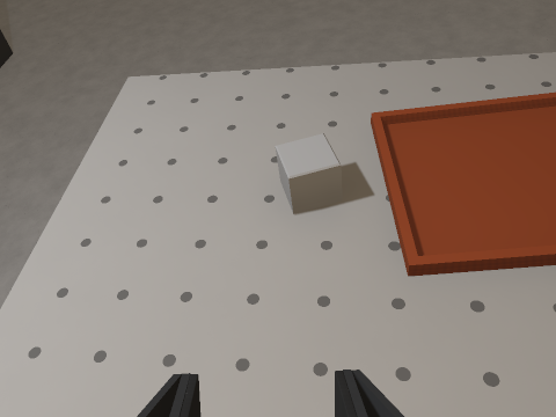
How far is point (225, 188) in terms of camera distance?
439mm

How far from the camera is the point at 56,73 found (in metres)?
1.89

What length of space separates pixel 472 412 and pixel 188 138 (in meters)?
0.34

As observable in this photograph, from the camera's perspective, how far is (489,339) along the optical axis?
31.6 cm

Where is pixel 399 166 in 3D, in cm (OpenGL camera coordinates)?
(10.2, 3.6, -42.8)

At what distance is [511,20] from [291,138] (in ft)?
5.28

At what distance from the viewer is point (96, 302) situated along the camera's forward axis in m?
0.37

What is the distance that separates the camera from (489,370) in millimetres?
303

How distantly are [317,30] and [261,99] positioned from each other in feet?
4.79

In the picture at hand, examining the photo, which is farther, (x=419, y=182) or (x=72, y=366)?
(x=419, y=182)

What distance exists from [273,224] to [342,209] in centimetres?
5.6

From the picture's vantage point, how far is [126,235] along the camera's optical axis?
16.26 inches

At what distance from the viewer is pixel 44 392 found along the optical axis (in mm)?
324

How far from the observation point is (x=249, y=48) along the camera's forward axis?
184.5cm

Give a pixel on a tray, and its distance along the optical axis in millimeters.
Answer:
(509,181), 402 millimeters

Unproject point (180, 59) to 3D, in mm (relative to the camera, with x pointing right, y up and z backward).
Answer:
(-363, 552, -1849)

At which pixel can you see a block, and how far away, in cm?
(309, 173), 38.0 cm
